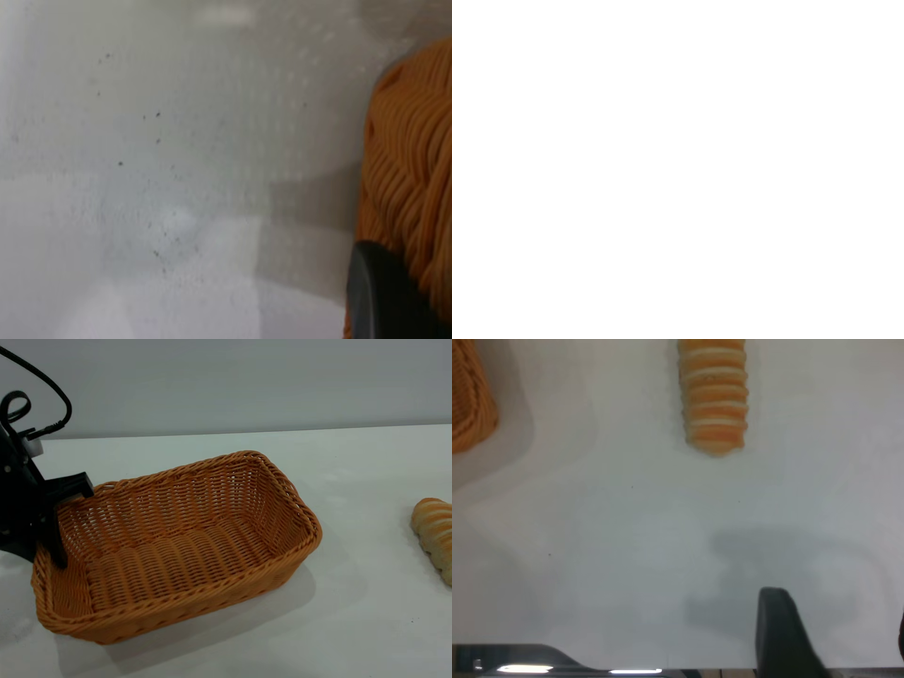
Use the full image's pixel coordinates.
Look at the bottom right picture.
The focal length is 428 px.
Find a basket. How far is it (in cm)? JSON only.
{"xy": [469, 402], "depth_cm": 40.6}
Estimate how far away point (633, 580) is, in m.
0.421
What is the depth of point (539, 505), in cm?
42.8
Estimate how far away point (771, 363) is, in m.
0.436
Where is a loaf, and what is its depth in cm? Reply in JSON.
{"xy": [712, 396], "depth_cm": 39.5}
